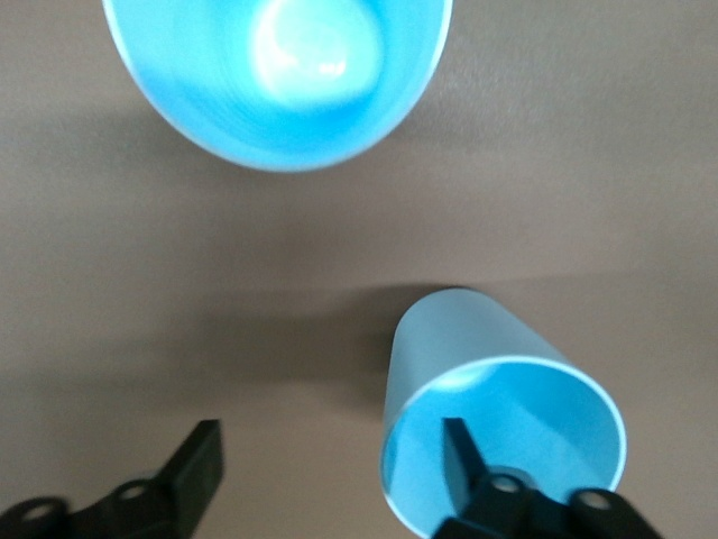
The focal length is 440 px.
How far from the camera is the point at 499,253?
0.651ft

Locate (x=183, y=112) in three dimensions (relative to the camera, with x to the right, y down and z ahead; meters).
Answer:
(-0.048, -0.043, 0.116)

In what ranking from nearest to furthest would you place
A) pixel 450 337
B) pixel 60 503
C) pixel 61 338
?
pixel 60 503 < pixel 450 337 < pixel 61 338

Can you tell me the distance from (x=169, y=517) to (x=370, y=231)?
13.2cm

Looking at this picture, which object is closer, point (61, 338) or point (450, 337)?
point (450, 337)

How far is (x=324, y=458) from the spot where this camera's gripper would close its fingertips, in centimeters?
8.6

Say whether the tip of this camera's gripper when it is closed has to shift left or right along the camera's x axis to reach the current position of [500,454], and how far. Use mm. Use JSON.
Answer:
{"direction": "right", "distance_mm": 67}

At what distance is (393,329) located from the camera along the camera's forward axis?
8.33 inches

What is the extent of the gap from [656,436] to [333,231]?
0.205m

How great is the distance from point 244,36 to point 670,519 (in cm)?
33.6

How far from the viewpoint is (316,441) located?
234 mm

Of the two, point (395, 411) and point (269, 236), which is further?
point (269, 236)

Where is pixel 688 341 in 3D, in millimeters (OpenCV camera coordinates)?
(162, 35, 213)

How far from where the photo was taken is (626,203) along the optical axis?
0.192 m

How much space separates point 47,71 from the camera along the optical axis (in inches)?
6.96

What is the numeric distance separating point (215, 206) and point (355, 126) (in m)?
0.093

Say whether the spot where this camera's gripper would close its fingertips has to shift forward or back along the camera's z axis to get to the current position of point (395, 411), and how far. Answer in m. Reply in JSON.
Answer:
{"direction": "back", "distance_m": 0.040}

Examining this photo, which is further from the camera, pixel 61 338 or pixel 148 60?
pixel 61 338

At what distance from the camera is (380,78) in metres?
0.169

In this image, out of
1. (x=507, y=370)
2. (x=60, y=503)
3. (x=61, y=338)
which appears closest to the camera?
(x=60, y=503)

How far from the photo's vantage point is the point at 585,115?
0.180 meters

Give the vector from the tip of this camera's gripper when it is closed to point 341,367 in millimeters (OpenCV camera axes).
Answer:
(1, -11, 55)

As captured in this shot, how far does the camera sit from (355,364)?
0.218 meters

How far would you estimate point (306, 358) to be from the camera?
8.59 inches

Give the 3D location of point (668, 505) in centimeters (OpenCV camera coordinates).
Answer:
(17.5, 13.4, 24.7)

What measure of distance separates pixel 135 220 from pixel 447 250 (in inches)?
5.61

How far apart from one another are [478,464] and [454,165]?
0.394 ft
